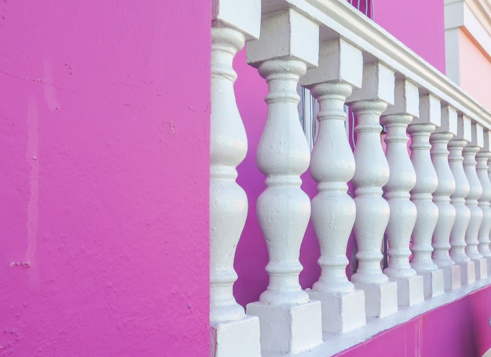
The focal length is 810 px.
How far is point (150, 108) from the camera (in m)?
1.16
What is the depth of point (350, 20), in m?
1.59
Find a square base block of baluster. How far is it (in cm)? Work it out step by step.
Position in the image: (341, 310)
Opposite edges: (306, 290), (366, 317)
Apparent span = sqrt((366 - 306)**2 + (317 - 290)**2) = 66 px
Actual span ~ 12.5 cm
Distance from the camera = focal length * actual span / apparent span = 810 * 12.5 / 66 = 153.4 cm
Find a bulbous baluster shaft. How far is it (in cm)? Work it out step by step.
Position in the image: (225, 177)
Opposite edges: (223, 320), (225, 27)
Apparent span = sqrt((225 - 223)**2 + (320 - 27)**2) = 293 px
Actual span ~ 48.2 cm
Distance from the camera = focal length * actual span / apparent span = 810 * 48.2 / 293 = 133.2 cm
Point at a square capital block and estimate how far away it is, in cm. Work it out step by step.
Position in the image: (286, 39)
Opposite edges: (246, 46), (318, 34)
Apparent span = sqrt((318 - 246)**2 + (46 - 34)**2) = 73 px
Actual span ~ 13.1 cm
Distance from the camera = focal length * actual span / apparent span = 810 * 13.1 / 73 = 145.4 cm
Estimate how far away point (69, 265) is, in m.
1.06
